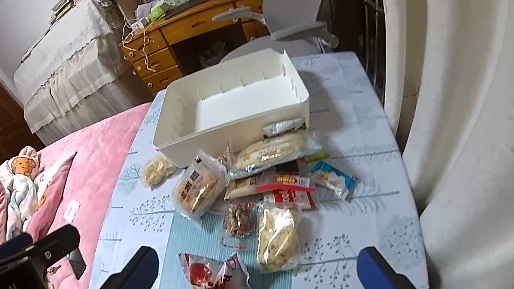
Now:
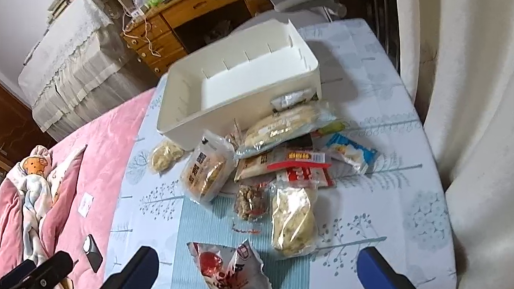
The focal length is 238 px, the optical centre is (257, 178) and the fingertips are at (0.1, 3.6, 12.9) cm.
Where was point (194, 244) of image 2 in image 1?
[185, 255]
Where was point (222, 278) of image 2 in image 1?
[210, 288]
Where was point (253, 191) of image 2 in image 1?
[242, 210]
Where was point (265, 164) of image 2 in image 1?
[254, 186]
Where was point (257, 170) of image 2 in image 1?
[246, 190]
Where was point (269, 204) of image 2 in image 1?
[256, 223]
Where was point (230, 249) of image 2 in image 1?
[218, 262]
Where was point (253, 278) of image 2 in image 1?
out of view
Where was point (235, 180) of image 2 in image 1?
[225, 199]
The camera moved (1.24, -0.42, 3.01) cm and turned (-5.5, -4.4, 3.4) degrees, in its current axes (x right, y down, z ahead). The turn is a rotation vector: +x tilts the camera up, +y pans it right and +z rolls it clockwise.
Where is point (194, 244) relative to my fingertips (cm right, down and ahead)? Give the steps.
Match in image 1: (185, 255)
Lens distortion: too large to triangulate
Depth ≈ 30.0 cm
Right of the camera ≈ -8.5 cm
Down from the camera ≈ 8.8 cm
From the fingertips = (right, down, depth) − fingertips = (-8.5, 8.8, 30.0) − (0.1, 3.6, 12.9) = (-8.6, 5.2, 17.1) cm
Between the fingers? no
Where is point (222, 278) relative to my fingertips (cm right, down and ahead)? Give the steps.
Match in image 1: (210, 288)
Lens distortion: too large to triangulate
Depth ≈ 27.1 cm
Right of the camera ≈ -4.4 cm
Down from the camera ≈ 12.3 cm
From the fingertips = (right, down, depth) − fingertips = (-4.4, 12.3, 27.1) − (0.1, 3.6, 12.9) = (-4.5, 8.7, 14.2) cm
Between the fingers? no
